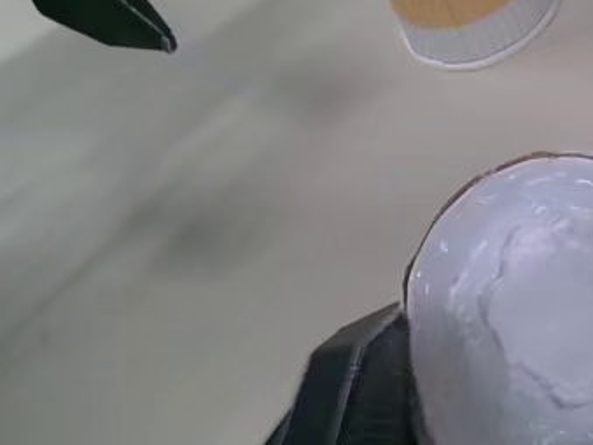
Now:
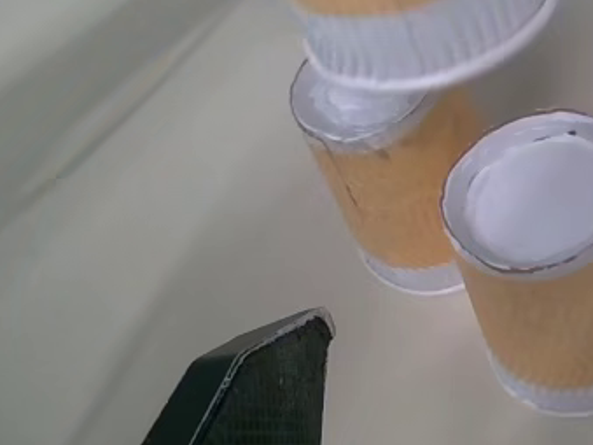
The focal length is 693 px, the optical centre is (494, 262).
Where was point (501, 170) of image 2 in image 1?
moved
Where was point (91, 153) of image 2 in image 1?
[188, 203]
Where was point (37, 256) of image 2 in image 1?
[74, 342]
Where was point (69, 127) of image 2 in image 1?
[176, 157]
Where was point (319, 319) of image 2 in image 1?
on the gripper
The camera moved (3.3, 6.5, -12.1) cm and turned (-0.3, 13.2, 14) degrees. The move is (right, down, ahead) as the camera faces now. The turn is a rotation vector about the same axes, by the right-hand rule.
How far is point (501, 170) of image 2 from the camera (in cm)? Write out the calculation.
Match in image 1: it moved, so can't triangulate
Depth ≈ 18.5 cm
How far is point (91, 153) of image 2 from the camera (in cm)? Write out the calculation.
Match in image 1: (188, 203)
Lens distortion: small
With the camera's turn undone = (188, 203) rotated by (0.3, -13.2, -14) degrees = (-34, 299)
Shift in y = 299 − 153 = 146 px
Pixels from centre = 299 − 262 = 37 px
Depth = (focal length × move down − pixels from centre × move ahead) ÷ shift = (693 × 6.5 − 37 × (-12.1)) ÷ 146 = (4504.5 − (-447.7)) ÷ 146 = 4952.2 ÷ 146 = 33.9 cm
